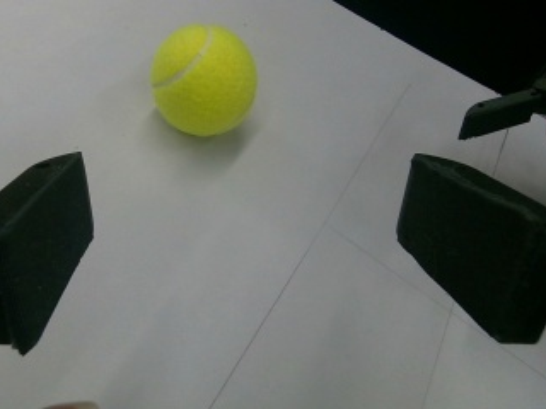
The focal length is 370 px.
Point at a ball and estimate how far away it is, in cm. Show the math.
Pixel: (203, 79)
Edge pixels: (203, 24), (203, 135)
Size in pixels = 135 - 24 = 111 px
Actual size ~ 6.3 cm
Depth = focal length * actual size / size in pixels = 370 * 6.3 / 111 = 21.0 cm
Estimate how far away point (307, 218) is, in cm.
23.5
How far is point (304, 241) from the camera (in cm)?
22.6
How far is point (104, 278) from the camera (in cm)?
18.8
